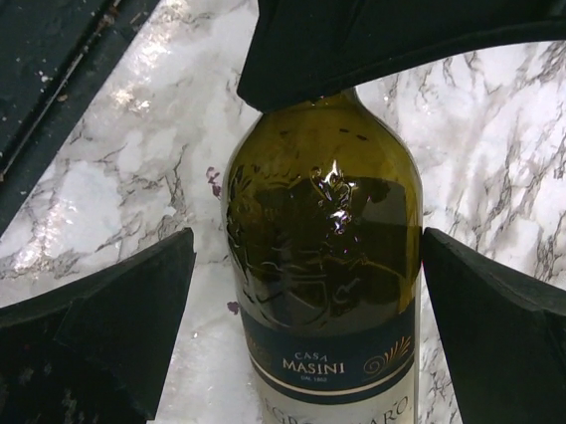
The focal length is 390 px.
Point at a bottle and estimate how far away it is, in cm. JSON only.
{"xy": [323, 189], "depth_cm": 11.2}
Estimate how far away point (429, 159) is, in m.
0.315
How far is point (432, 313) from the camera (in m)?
0.311
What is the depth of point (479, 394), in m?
0.095
